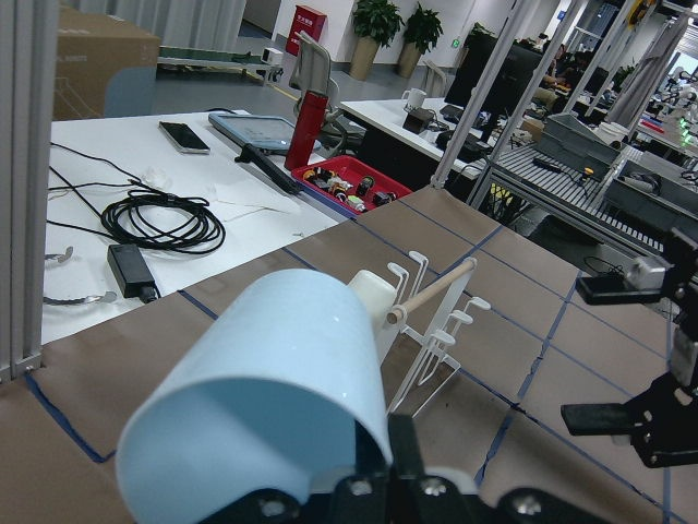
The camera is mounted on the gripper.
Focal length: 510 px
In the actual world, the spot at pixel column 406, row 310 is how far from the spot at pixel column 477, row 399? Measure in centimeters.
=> approximately 28.3 cm
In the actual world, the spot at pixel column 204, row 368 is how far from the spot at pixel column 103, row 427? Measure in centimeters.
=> approximately 45.4 cm
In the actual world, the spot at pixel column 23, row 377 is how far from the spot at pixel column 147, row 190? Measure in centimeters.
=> approximately 58.1 cm
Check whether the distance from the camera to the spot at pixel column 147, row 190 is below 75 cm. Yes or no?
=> no
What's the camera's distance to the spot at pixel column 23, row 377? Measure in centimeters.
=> approximately 52.5 cm
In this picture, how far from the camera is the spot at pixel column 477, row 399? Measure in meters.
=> approximately 0.762 m
